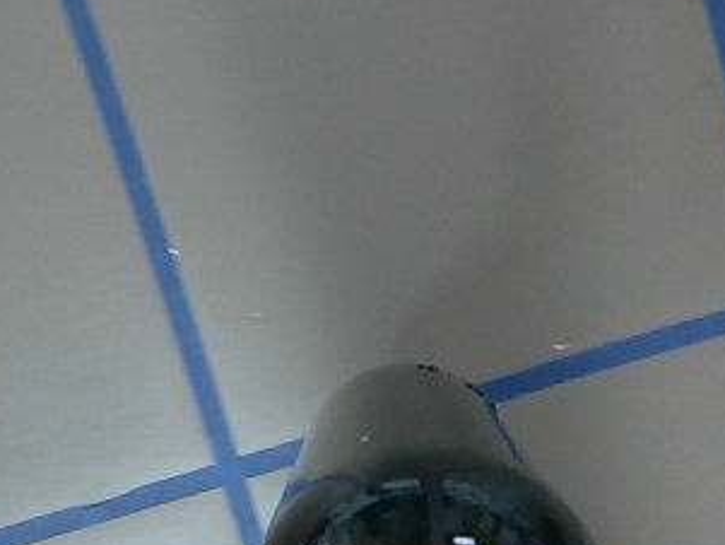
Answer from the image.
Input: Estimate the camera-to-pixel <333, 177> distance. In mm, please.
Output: That's 454 millimeters.
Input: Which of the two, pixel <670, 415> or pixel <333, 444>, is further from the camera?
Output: Pixel <670, 415>, it's more distant.
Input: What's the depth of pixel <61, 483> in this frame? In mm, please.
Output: 457 millimeters.
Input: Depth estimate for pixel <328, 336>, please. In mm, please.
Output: Looks like 455 millimeters.
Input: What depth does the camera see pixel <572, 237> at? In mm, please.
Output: 454 millimeters from the camera.
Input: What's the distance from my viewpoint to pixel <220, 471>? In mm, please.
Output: Looks like 456 millimeters.
